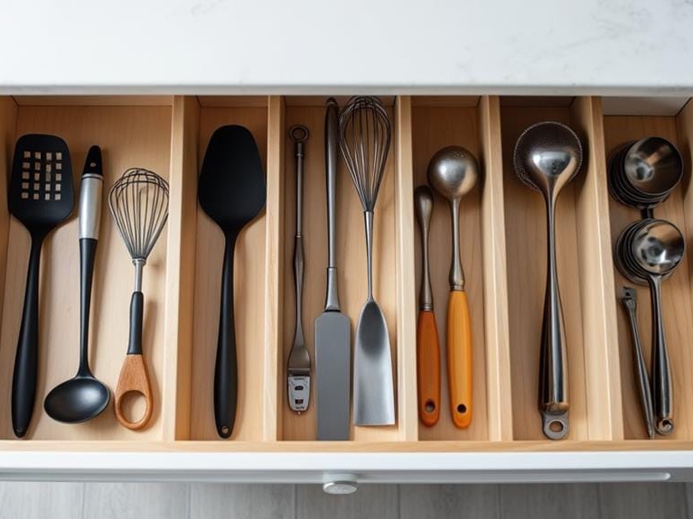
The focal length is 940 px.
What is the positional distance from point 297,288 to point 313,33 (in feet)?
1.08

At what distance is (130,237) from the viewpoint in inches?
49.1

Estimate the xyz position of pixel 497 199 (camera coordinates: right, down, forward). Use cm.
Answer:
(19, -8, 119)

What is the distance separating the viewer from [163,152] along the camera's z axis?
1.31 metres

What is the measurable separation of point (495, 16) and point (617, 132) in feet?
1.00

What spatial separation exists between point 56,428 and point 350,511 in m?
0.47

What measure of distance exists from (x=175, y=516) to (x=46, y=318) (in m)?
0.39

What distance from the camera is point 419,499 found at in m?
1.44

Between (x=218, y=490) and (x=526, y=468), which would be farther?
(x=218, y=490)

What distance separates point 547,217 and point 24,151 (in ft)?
2.34

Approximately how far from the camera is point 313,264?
1265 mm

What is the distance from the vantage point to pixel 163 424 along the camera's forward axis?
111 cm

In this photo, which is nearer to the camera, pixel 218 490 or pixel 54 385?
pixel 54 385

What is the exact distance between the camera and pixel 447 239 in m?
1.28

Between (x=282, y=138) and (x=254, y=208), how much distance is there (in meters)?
0.10

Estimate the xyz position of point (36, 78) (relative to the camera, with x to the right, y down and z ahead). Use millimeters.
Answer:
(-363, -213, 1099)

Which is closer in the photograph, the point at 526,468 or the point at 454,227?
the point at 526,468

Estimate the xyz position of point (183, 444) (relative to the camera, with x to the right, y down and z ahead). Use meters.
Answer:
(-0.19, 0.21, 1.08)

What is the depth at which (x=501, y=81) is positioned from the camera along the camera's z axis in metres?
1.10

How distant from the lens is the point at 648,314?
49.2 inches

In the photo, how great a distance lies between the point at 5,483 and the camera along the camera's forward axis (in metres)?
1.45
